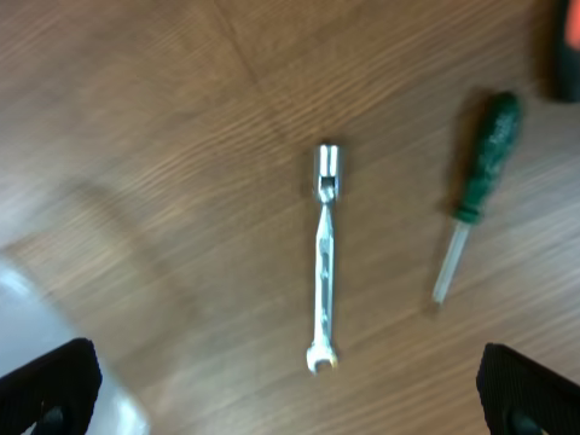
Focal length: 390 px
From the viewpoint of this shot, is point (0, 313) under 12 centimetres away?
no
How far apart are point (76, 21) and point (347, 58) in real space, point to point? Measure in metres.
0.154
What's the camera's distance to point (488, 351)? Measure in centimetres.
9.1
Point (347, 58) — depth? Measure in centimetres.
21.9
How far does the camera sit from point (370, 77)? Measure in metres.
0.221
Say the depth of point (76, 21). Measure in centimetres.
21.9
